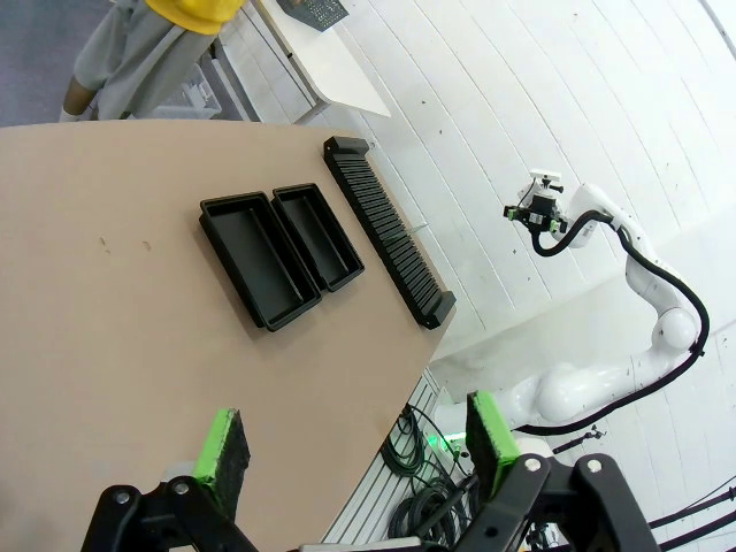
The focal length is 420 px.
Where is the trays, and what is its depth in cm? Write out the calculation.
Location: (259, 261)
Edge pixels: (226, 197), (293, 319)
Span in pixels = sqrt((293 - 226)**2 + (319 - 197)**2) = 139 px
Actual span ~ 19.1 cm
Distance = focal length * actual span / span in pixels = 420 * 19.1 / 139 = 57.7 cm
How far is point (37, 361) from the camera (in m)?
0.277
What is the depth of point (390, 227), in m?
0.973
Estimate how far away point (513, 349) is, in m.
2.043
